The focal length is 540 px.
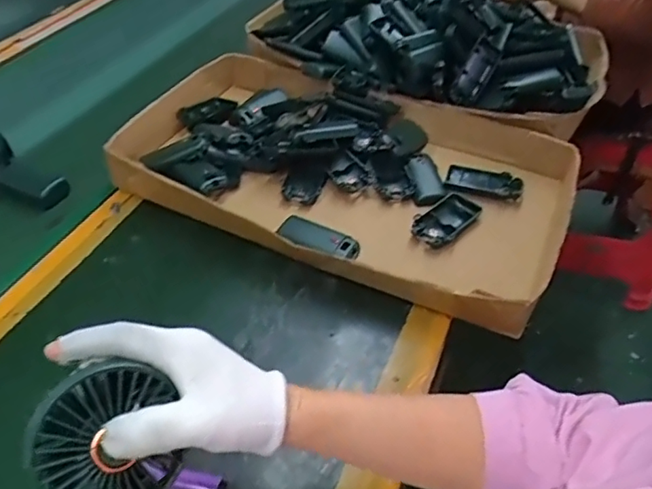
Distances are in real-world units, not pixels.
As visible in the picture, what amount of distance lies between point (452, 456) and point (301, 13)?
70.1cm

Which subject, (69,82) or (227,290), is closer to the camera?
(227,290)

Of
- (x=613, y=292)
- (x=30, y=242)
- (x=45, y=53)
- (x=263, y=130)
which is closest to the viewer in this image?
(x=30, y=242)

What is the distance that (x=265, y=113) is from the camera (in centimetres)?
73.6

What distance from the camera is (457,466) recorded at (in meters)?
0.377

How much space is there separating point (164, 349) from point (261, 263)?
0.287 metres

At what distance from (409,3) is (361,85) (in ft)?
0.507

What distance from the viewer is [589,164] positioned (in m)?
1.297

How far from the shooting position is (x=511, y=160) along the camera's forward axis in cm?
70.1

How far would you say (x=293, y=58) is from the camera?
0.789 m

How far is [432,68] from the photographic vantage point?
723 mm

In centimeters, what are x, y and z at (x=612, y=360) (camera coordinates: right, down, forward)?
(71.5, 28.9, 135.5)

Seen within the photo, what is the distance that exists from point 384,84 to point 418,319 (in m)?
0.374

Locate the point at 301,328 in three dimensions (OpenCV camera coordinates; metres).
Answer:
(-0.025, 0.084, 0.543)

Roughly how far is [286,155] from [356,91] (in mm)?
154

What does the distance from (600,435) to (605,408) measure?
2.6 centimetres

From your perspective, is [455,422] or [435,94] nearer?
[455,422]

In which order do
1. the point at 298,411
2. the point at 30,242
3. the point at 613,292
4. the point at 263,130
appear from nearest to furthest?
1. the point at 298,411
2. the point at 30,242
3. the point at 263,130
4. the point at 613,292

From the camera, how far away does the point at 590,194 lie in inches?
55.20

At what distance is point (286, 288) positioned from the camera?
0.580 meters

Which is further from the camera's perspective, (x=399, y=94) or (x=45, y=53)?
(x=45, y=53)

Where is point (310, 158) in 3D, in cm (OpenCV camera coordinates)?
(-2.0, -10.7, 67.6)

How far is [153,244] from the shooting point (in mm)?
623
